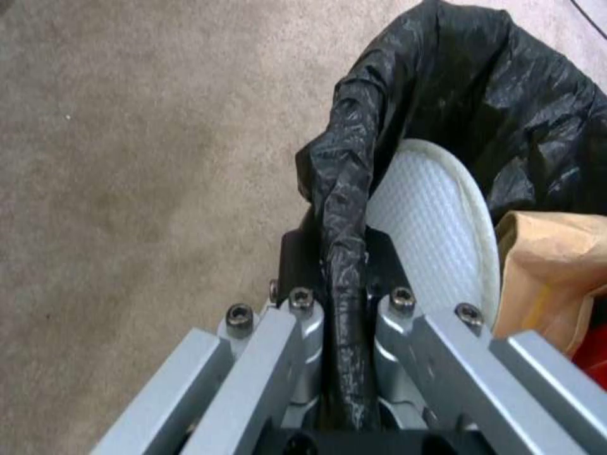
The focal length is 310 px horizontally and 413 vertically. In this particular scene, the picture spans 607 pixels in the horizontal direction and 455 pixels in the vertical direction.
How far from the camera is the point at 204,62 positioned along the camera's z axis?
1.767ft

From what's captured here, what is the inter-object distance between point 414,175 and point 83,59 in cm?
53.3

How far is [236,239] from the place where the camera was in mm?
477

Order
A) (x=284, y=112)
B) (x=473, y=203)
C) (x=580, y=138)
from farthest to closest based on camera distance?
(x=284, y=112), (x=580, y=138), (x=473, y=203)

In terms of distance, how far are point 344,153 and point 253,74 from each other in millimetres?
493

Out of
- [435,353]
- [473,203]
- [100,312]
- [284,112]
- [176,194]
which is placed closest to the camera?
[435,353]

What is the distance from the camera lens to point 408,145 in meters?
0.164

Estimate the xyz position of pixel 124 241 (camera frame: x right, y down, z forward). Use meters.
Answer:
(-0.246, 0.016, 0.426)

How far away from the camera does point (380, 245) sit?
0.116 meters

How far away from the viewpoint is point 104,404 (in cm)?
37.4

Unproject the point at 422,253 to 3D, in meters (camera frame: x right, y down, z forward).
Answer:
(0.060, 0.010, 0.155)

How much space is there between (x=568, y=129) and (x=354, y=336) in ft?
0.608

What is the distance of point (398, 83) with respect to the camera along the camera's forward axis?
0.486 ft

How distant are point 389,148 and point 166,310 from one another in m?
0.368

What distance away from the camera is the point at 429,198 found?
155 millimetres

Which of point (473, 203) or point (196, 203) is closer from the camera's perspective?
point (473, 203)

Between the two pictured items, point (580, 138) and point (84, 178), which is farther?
point (84, 178)

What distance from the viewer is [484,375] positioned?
2.54 inches

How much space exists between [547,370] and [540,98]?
17.4 cm

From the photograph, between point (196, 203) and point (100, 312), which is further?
point (196, 203)

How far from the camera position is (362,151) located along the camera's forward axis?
120mm

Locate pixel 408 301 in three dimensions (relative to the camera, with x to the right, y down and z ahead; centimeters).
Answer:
(3.1, 1.6, 9.0)

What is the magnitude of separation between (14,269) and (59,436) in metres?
0.163
